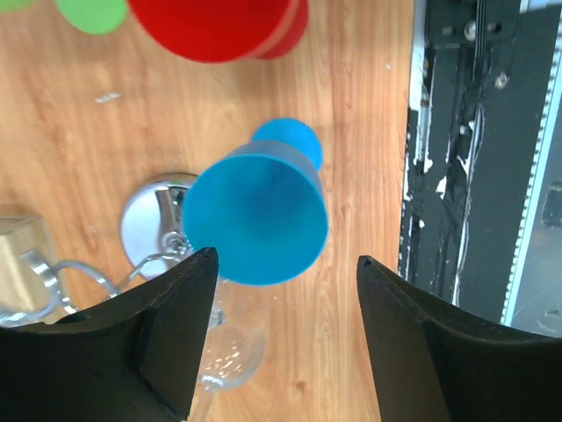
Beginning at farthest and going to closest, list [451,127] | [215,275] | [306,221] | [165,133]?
[165,133] > [451,127] > [306,221] > [215,275]

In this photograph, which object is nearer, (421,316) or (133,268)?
(421,316)

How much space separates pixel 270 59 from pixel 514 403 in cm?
31.7

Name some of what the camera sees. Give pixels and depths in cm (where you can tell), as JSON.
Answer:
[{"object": "blue plastic goblet", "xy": [255, 212], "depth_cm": 25.1}, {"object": "clear wine glass", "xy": [231, 352]}]

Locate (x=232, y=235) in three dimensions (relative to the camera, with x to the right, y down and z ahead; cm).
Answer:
(-3.7, 1.4, 23.2)

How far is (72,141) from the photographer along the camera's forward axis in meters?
0.36

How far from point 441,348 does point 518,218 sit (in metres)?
0.34

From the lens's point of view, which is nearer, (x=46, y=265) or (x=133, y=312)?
(x=133, y=312)

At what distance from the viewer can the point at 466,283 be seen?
1.227 ft

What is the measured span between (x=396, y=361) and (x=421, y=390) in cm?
1.7

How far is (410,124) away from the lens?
0.32 meters

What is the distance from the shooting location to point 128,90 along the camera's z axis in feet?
1.11

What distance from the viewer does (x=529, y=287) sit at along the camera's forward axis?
1.203 feet

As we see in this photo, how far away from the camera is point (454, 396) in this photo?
0.206 ft

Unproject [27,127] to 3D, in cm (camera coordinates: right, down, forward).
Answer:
(-27.9, -9.3, 36.5)

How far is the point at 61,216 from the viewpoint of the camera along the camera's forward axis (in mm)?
402

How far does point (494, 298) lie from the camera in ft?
1.24

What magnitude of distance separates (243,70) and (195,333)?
26.9cm
